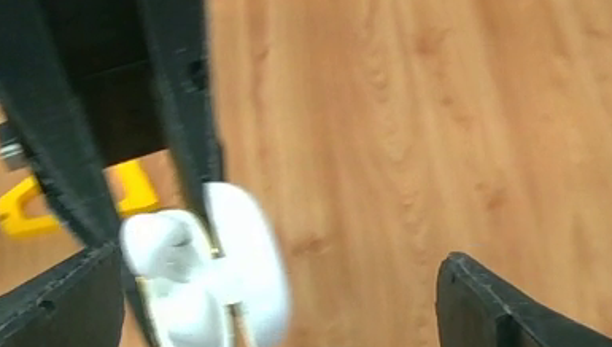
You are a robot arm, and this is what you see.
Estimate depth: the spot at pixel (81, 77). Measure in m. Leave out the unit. 0.223
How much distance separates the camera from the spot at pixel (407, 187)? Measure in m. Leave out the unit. 0.638
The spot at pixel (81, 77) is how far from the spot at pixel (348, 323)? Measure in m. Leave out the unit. 0.400
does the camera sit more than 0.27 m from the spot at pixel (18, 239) Yes
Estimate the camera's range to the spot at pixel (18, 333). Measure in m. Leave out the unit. 0.096
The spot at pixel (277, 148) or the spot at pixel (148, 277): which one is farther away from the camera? spot at pixel (277, 148)
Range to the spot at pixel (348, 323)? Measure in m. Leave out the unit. 0.574
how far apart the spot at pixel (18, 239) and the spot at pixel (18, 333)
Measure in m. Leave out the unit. 0.531
